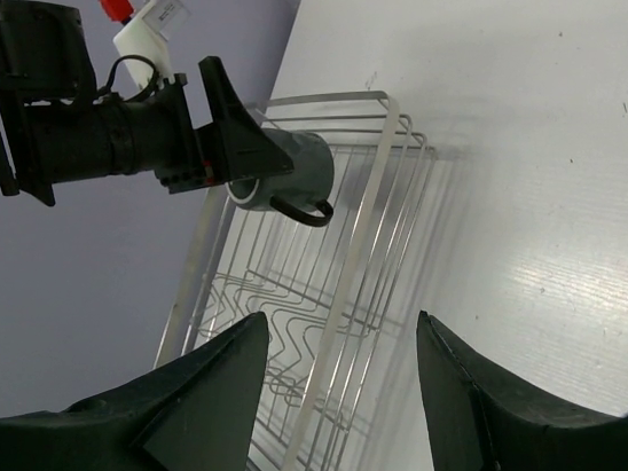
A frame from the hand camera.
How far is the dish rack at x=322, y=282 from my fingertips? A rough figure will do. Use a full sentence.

Right now, the dish rack is 42 cm from the gripper tips.

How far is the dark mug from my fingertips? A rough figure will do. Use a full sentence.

Right now, the dark mug is 33 cm from the gripper tips.

